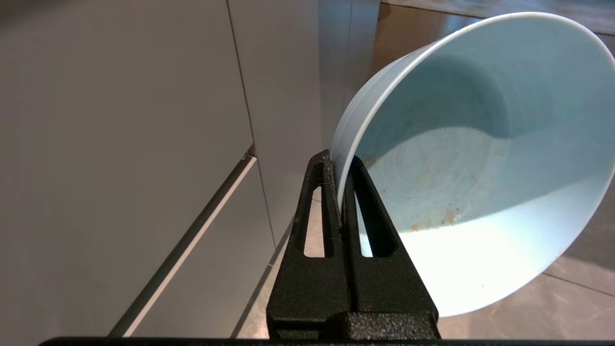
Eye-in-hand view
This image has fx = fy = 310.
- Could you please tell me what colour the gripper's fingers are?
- The gripper's fingers are black.
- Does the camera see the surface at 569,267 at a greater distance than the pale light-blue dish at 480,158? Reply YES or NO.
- YES
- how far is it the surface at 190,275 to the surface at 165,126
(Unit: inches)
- roughly 8.2 inches
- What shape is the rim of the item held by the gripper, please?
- Rounded, like an oval.
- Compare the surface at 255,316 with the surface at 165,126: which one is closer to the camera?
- That's the surface at 165,126.
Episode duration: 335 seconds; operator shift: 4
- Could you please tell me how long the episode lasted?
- The episode lasted 335 seconds.
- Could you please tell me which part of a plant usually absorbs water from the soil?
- The roots.
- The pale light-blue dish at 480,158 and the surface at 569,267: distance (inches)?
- About 34.2 inches apart.
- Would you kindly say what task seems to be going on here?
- The gripper seems to be holding a bowl-like dish by its rim, perhaps to move it.
